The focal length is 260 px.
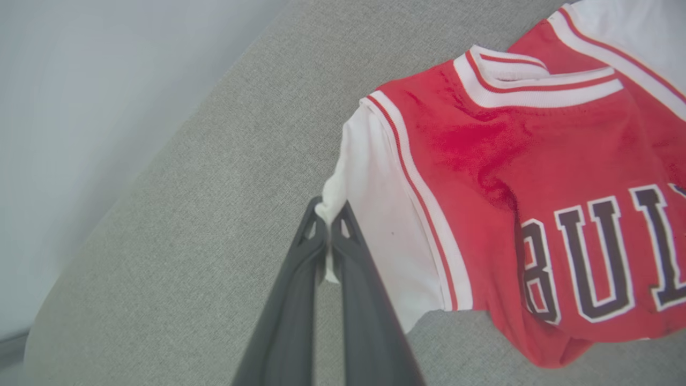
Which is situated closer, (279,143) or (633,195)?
(633,195)

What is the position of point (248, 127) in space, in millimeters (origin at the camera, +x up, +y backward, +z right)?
(53, -243, -87)

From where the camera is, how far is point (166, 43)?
0.345m

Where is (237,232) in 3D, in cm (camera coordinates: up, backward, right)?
(-4.1, -22.3, -9.0)

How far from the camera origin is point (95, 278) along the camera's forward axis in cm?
24.7

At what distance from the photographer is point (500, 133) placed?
0.185 meters

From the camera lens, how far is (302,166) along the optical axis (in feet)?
0.729

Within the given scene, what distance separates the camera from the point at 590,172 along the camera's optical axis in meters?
0.153

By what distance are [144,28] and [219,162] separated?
232mm

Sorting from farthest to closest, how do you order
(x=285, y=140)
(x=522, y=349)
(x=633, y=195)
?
(x=285, y=140) > (x=522, y=349) > (x=633, y=195)

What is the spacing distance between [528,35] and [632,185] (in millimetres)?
136

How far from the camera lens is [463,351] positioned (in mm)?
180

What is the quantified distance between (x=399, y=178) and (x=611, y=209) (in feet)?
0.406

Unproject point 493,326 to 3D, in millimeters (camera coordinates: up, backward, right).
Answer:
(-100, -180, 107)

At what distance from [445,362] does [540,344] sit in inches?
2.47

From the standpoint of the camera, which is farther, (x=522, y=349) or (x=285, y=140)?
(x=285, y=140)

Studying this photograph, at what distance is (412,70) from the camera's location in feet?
0.720

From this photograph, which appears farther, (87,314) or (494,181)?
(87,314)

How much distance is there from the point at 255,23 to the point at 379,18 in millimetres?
245

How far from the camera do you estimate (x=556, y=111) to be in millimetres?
176

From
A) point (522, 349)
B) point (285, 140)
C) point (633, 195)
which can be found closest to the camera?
point (633, 195)

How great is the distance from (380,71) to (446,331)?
211 millimetres

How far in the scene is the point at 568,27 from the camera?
0.189 metres
